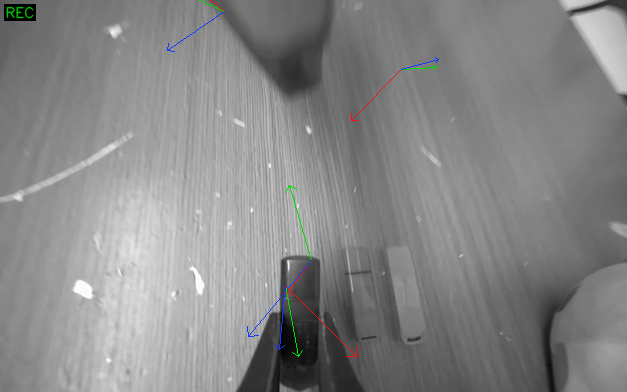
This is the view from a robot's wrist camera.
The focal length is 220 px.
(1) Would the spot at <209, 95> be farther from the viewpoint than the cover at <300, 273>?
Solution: yes
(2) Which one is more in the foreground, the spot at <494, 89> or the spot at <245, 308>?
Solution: spot at <245, 308>
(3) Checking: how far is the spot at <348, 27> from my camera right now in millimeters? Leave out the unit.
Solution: 240
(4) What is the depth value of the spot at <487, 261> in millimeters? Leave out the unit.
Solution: 179
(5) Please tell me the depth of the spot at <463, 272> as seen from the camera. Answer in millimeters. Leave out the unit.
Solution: 172
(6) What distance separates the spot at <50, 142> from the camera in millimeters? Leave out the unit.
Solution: 147
